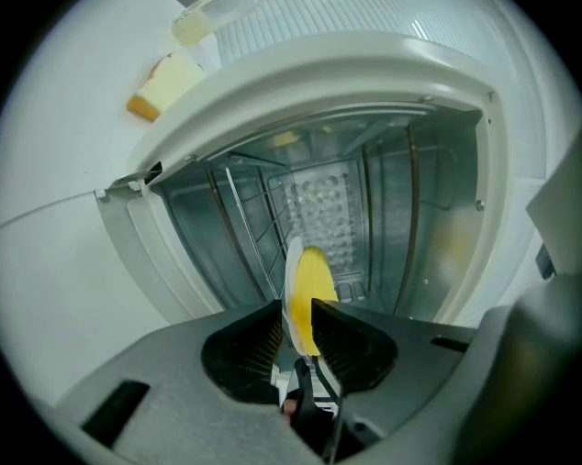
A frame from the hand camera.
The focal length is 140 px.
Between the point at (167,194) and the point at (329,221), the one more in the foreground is the point at (167,194).
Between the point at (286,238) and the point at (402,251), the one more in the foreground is the point at (402,251).
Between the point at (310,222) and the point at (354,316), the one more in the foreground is the point at (354,316).
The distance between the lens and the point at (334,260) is 0.348 metres.
